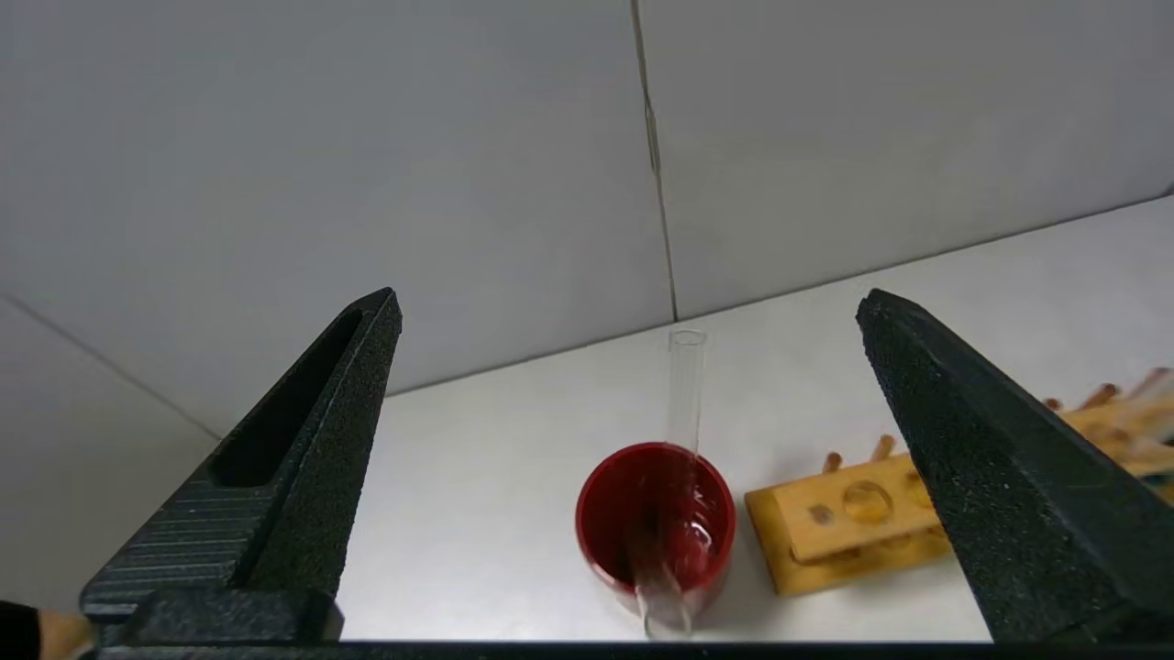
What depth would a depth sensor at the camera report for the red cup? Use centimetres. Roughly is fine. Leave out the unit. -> 35
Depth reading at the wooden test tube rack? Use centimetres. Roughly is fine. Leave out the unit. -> 29
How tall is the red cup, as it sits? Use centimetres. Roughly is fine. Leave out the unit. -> 9
